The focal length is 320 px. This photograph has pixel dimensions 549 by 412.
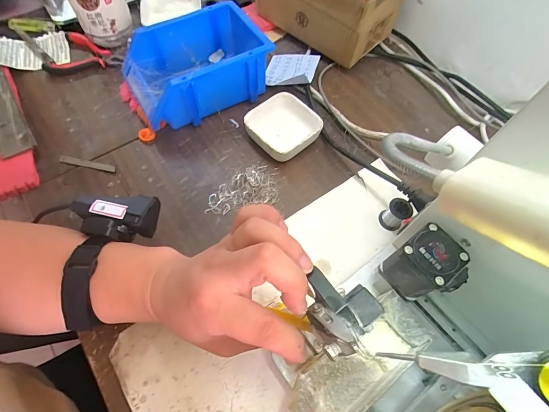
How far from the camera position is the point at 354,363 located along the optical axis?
0.294m

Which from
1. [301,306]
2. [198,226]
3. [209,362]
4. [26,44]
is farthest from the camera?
[26,44]

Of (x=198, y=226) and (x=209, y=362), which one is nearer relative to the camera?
(x=209, y=362)

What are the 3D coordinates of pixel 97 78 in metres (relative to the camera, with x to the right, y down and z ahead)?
(-0.268, -0.194, 0.486)

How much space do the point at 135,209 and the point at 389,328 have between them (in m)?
0.265

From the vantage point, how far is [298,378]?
28.6 centimetres

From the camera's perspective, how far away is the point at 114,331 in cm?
32.5

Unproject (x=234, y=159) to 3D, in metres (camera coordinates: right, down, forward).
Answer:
(-0.053, -0.062, 0.425)

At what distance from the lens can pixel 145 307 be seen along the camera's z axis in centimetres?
26.3

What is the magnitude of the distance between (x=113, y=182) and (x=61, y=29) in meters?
0.317

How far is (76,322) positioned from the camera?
10.78 inches

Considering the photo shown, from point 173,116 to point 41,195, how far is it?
7.33 inches

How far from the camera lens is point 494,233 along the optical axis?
9.3 cm

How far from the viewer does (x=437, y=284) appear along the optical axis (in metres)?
0.244

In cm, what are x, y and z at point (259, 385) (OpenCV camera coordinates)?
(-1.4, 17.0, 30.4)

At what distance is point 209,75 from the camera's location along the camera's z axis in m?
0.393

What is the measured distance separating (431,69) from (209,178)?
37.9cm

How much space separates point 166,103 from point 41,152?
190 mm

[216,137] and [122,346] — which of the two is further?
[216,137]

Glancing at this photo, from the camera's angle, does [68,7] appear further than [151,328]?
Yes

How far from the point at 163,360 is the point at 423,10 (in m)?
0.564

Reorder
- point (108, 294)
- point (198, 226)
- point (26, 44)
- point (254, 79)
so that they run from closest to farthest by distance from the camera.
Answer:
1. point (108, 294)
2. point (198, 226)
3. point (254, 79)
4. point (26, 44)

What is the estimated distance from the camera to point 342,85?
0.497 meters
